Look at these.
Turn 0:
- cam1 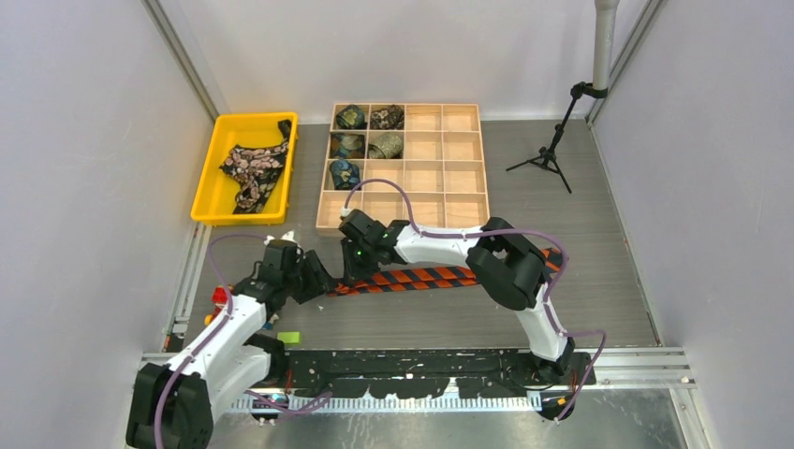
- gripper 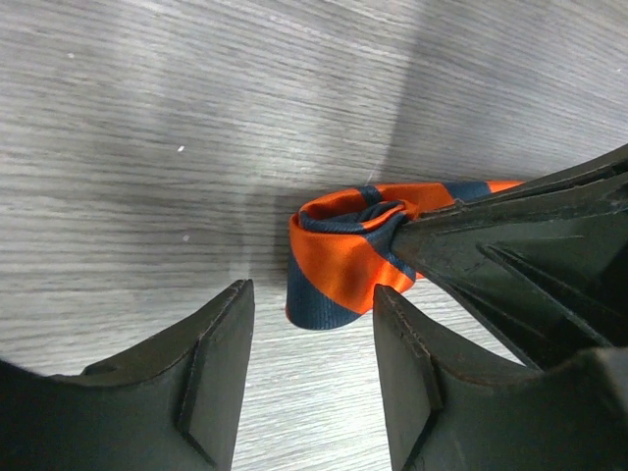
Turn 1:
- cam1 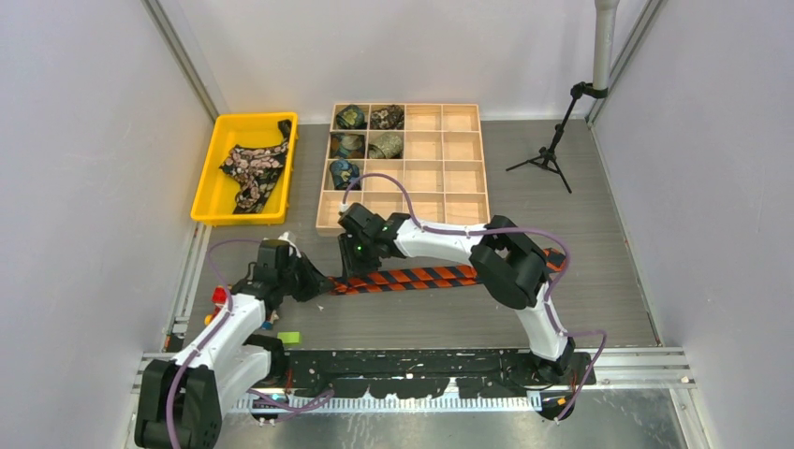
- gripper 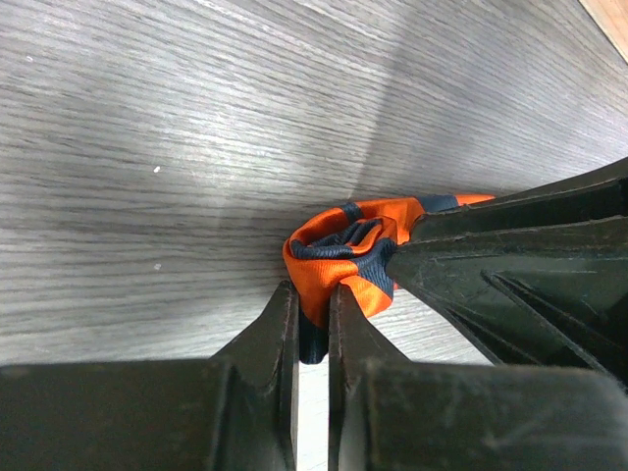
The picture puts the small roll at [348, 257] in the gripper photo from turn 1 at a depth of 14cm.
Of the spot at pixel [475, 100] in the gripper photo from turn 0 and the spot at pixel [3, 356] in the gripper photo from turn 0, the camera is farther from the spot at pixel [475, 100] in the gripper photo from turn 0.
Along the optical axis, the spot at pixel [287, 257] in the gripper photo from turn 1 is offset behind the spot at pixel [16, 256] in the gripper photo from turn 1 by 3cm.
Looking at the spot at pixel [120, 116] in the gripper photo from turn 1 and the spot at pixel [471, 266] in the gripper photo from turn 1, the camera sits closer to the spot at pixel [120, 116] in the gripper photo from turn 1.
